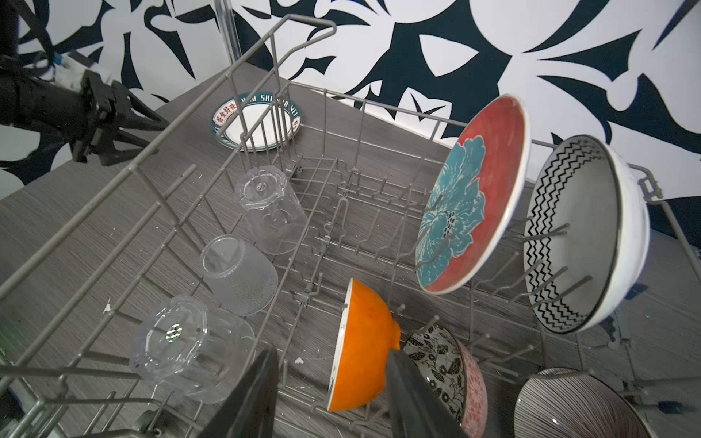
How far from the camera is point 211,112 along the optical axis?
60.9 centimetres

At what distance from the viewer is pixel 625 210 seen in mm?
190

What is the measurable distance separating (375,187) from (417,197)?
8.4 cm

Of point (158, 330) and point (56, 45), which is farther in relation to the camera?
point (56, 45)

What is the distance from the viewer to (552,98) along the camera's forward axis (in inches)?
17.55

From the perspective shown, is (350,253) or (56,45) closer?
(350,253)

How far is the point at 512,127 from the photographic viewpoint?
219 mm

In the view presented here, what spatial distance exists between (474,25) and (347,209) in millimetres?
386

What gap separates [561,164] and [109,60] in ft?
2.797

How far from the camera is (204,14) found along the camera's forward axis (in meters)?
0.657

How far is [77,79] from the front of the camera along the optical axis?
32.8 centimetres

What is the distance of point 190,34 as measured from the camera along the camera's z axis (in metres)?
0.647

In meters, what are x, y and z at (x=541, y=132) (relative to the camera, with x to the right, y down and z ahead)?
(0.405, -0.164, 0.486)

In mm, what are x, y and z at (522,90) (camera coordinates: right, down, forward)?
(350, -230, 462)

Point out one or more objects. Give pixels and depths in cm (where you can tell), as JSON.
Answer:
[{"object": "black-and-white floral bowl", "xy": [444, 360], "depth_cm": 23.9}, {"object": "striped bowl", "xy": [577, 405], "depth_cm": 24.5}, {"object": "grey wire dish rack", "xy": [343, 188]}, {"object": "orange bowl", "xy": [364, 349], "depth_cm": 20.3}]

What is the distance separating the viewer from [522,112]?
0.667ft

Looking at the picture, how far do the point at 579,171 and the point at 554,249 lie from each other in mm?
95

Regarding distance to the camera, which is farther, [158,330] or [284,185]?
[284,185]
